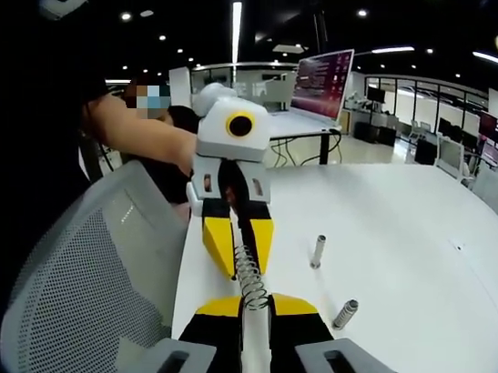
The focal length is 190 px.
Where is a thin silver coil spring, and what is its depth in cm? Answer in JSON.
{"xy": [255, 295], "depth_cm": 12.4}
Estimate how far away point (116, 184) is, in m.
0.240
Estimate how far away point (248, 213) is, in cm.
17.3
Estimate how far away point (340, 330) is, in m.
0.187
